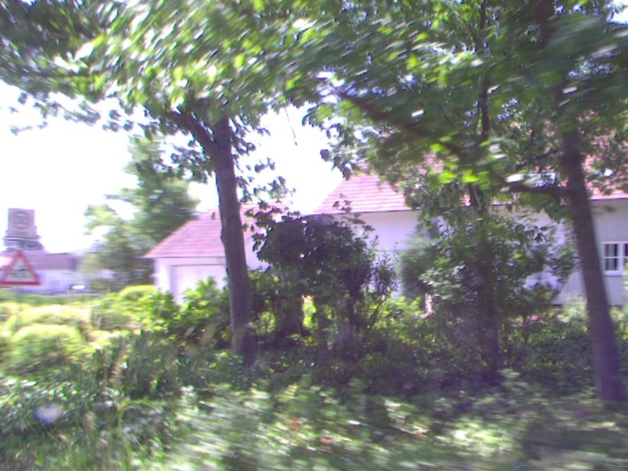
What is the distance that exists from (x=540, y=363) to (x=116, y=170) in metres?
29.4

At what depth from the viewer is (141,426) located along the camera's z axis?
5913 millimetres

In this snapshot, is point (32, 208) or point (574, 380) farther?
point (32, 208)

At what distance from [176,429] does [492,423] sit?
2.73 metres

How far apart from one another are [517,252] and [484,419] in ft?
9.53

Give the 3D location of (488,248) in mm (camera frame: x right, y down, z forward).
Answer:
(2061, 144, 8392)

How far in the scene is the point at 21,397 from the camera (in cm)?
798

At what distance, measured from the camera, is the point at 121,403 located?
604 cm

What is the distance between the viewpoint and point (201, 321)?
1240 centimetres

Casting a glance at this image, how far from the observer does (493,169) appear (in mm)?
5544

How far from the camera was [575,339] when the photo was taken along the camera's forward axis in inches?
499

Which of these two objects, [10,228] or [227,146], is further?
[10,228]

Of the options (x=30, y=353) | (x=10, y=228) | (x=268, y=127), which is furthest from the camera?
(x=10, y=228)

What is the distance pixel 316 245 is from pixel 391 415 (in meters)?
2.69

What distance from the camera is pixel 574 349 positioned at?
11521mm

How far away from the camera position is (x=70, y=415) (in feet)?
25.1

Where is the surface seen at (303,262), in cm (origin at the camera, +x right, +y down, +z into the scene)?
(-10, 31, 862)

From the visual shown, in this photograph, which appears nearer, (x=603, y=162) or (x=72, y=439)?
(x=72, y=439)

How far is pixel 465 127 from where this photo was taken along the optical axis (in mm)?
5720

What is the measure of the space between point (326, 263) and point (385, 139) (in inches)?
120

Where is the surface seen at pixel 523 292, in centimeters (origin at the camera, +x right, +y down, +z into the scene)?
(263, 68, 889)

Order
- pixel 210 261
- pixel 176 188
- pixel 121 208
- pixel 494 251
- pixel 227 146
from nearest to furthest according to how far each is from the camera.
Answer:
pixel 494 251, pixel 227 146, pixel 210 261, pixel 176 188, pixel 121 208

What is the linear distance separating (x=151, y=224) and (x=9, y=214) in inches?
853
